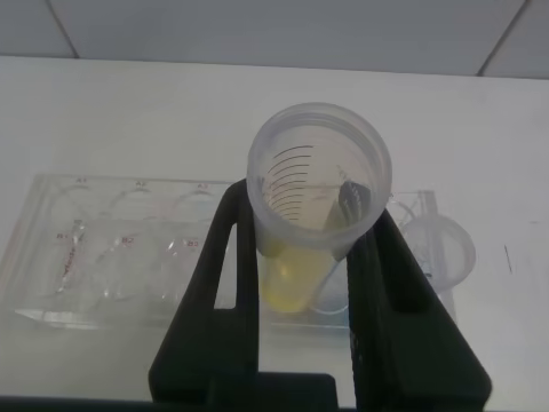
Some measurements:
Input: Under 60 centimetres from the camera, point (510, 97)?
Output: Yes
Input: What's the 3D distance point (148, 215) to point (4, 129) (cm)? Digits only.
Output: 17.9
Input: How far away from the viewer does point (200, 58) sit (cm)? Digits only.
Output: 35.5
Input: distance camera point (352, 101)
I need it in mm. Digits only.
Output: 344
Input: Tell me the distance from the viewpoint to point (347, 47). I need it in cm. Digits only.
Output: 34.2
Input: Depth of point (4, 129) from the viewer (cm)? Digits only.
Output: 32.1
